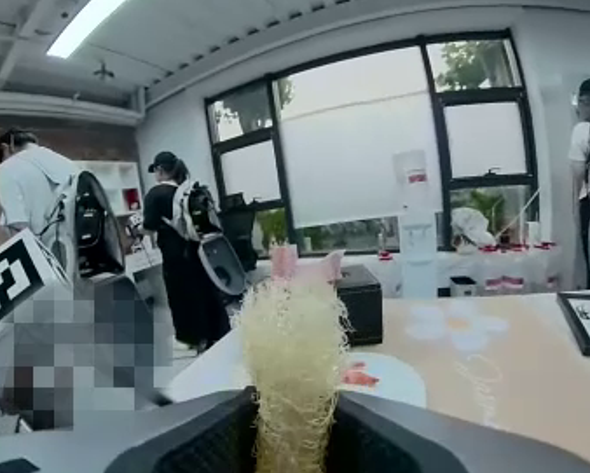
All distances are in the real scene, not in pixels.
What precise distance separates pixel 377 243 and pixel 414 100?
153.8cm

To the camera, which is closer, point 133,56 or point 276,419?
point 276,419

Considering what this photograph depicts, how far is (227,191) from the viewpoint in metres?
3.383

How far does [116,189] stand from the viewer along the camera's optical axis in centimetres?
292.5

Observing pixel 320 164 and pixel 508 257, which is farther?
pixel 320 164

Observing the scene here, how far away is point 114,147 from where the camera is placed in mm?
3101

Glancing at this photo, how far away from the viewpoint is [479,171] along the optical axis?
2.314 meters

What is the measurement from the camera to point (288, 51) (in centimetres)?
260.0

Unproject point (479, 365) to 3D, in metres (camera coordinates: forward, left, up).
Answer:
(0.272, -0.235, -0.158)

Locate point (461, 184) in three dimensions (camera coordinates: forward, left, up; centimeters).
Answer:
(238.9, -165.5, 54.5)

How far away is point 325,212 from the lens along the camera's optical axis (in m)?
2.956

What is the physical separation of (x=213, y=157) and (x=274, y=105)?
1008 millimetres

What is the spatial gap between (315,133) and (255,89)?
935 mm

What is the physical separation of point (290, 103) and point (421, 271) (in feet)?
7.402

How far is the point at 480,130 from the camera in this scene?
2244 mm

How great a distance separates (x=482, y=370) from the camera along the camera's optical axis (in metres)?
0.260

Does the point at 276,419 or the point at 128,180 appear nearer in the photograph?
the point at 276,419

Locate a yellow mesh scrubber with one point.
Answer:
(288, 353)
